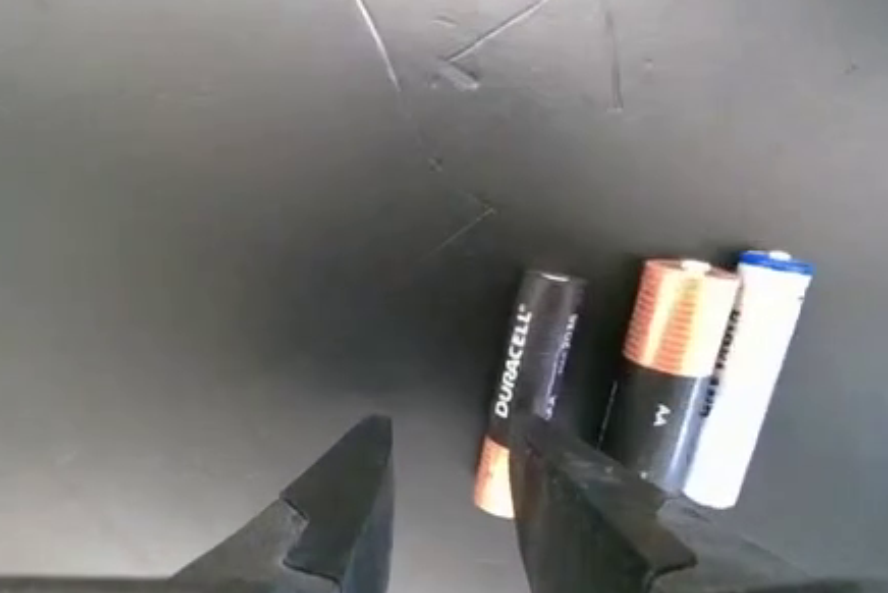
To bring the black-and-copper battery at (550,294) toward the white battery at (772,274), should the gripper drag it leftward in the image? no
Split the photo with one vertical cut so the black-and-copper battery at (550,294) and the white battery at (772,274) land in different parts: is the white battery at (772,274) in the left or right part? right
